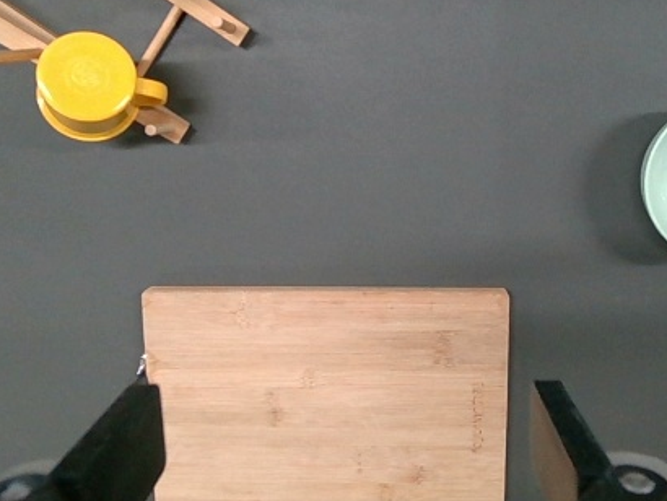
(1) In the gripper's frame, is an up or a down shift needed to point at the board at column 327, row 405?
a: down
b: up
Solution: a
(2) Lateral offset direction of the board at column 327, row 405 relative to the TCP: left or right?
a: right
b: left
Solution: b
